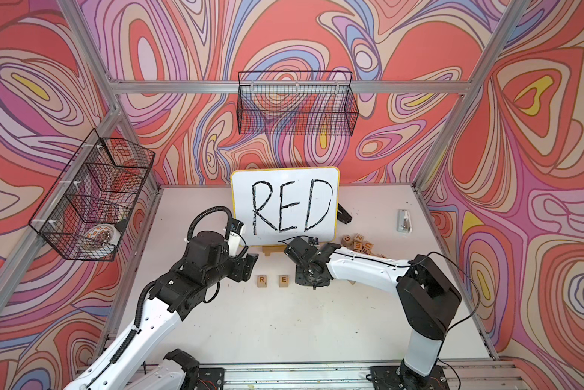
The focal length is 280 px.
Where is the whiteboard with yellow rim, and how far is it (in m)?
(272, 206), 0.912 m
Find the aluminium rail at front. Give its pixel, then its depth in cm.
(457, 384), 67.2 cm
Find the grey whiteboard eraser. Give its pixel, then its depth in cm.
(404, 218), 108.6 cm
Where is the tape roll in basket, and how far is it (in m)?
(100, 232), 0.743 m
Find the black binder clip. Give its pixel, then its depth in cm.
(343, 215), 109.6 cm
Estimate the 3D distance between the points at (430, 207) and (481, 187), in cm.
30.8
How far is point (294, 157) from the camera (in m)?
1.165
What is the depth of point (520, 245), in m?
0.739
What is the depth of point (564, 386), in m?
0.643
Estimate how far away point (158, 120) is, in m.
1.018
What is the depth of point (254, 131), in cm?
107.3
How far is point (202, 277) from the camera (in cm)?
54.5
